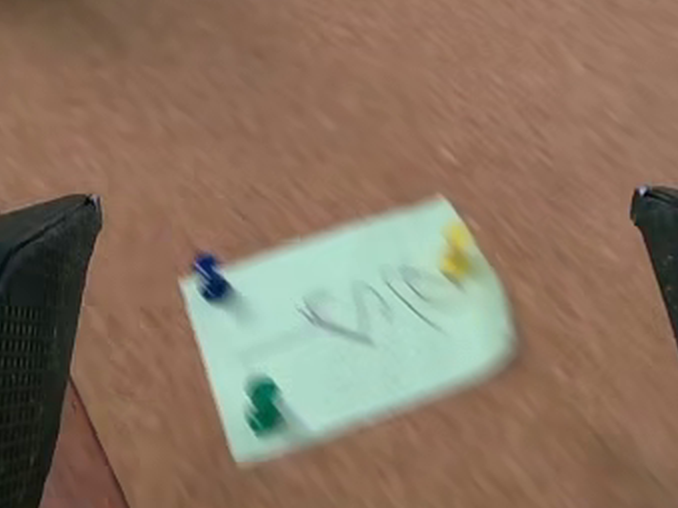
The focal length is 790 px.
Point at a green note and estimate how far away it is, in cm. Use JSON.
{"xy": [347, 315], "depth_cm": 19.2}
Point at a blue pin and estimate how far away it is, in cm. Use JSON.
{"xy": [213, 287], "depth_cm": 19.4}
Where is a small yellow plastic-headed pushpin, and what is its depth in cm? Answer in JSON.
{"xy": [457, 257], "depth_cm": 20.1}
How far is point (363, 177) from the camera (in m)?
0.223
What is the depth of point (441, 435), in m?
0.171
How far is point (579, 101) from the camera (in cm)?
24.1
